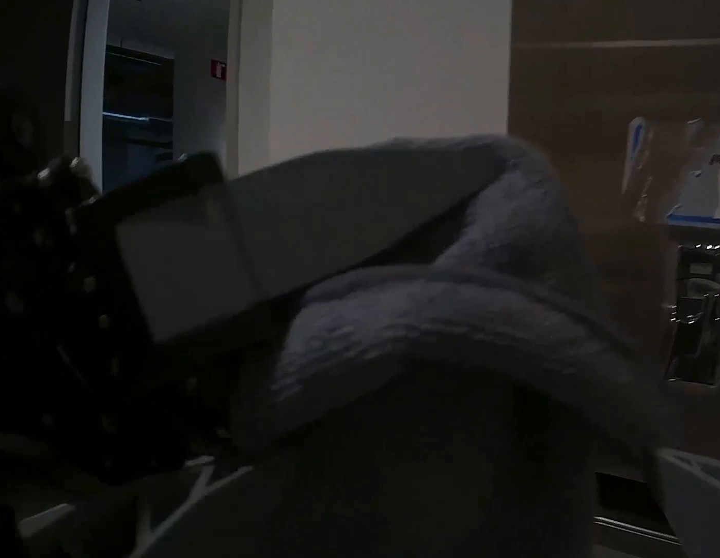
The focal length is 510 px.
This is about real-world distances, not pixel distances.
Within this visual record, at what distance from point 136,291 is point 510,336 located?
0.236 ft

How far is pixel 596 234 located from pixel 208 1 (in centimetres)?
371.1

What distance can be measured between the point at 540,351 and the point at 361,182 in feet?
0.167

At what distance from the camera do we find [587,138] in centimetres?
28.0

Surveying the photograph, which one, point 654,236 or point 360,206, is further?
point 654,236

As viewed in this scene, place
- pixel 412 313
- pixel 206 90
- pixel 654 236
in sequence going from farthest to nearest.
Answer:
pixel 206 90
pixel 654 236
pixel 412 313

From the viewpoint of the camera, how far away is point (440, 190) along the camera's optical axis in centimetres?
11.0

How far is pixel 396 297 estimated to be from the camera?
0.314 ft

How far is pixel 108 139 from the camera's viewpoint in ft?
13.168

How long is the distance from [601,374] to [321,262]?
0.060 meters

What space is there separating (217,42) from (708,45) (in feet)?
12.745

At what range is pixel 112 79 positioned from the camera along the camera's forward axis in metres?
3.952

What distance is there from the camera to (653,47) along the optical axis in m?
0.252

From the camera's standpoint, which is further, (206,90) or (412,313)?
(206,90)

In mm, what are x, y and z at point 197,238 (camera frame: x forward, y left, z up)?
(103, 32, 8)

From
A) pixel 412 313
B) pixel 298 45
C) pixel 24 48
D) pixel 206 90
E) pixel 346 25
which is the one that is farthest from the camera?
pixel 206 90

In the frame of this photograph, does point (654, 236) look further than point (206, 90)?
No

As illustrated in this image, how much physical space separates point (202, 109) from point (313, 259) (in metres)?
4.050

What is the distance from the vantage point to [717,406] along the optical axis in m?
0.237

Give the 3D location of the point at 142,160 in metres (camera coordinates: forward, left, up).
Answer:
(4.182, 1.722, 0.934)

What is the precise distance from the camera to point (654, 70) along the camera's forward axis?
252 mm

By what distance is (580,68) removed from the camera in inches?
11.05

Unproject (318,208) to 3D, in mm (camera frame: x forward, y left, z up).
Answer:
(106, 9, 14)
